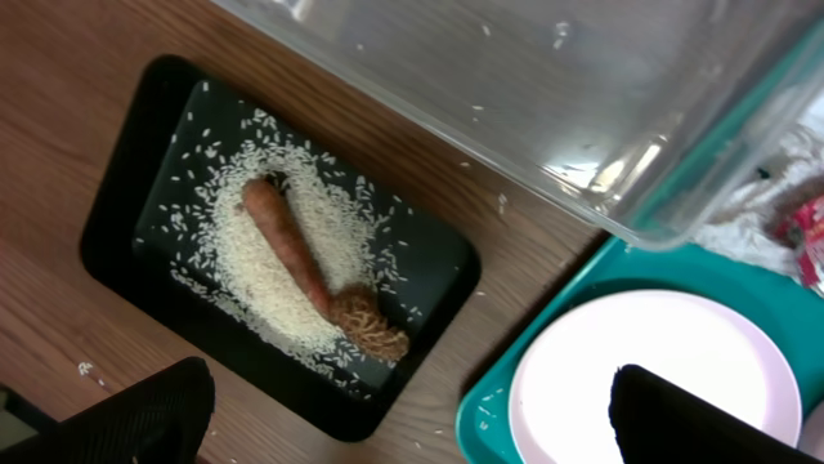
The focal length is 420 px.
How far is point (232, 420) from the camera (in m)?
0.379
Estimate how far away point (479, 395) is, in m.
0.325
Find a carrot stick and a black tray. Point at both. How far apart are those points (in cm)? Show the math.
Carrot stick: at (267, 206), depth ≈ 30.4 cm
Black tray: at (124, 259), depth ≈ 34.7 cm
Difference in the image plane ≈ 14.2 cm
Depth difference = 34.7 - 30.4 = 4.3 cm
Straight-line distance = √(difference in the image plane² + depth difference²) = √(14.2² + 4.3²) = 14.8 cm
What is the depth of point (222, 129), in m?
0.323
